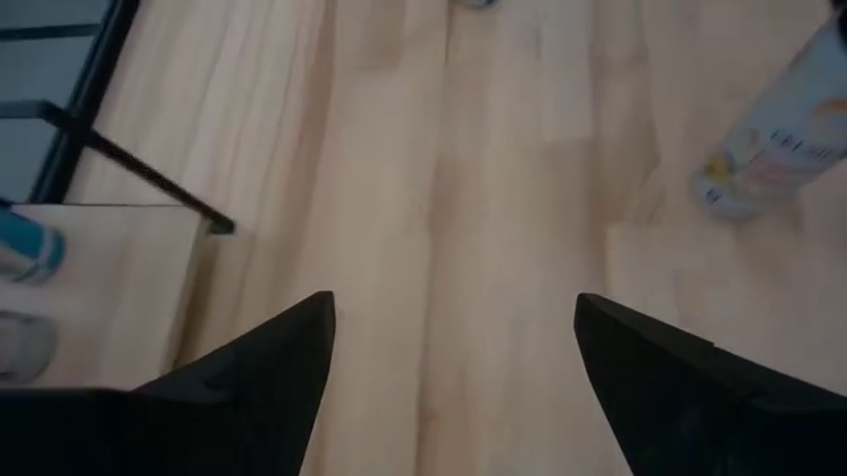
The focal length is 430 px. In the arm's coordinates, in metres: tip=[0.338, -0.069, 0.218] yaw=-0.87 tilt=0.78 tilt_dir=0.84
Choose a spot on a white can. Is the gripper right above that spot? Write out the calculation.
White can: pixel (784, 144)
Spot straight below the gripper: (486, 394)
Error right in the image ≈ 0.177 m
Error up in the image ≈ 0.119 m
Image right, in the arm's axes = (cos(yaw), sin(yaw)) = (cos(-0.87), sin(-0.87)) = (0.645, -0.764)
Image up, in the arm's axes = (-sin(yaw), cos(yaw)) = (0.764, 0.645)
Move = error right * image right + error up * image up = 0.177 * (0.645, -0.764) + 0.119 * (0.764, 0.645) = (0.205, -0.058) m
Goal = tip + move = (0.338, -0.069) + (0.205, -0.058) = (0.543, -0.127) m
Distance to move = sqrt(0.205^2 + (-0.058)^2) = 0.213 m
Lined up (within 0.02 m)? 0.213 >= 0.02, so no
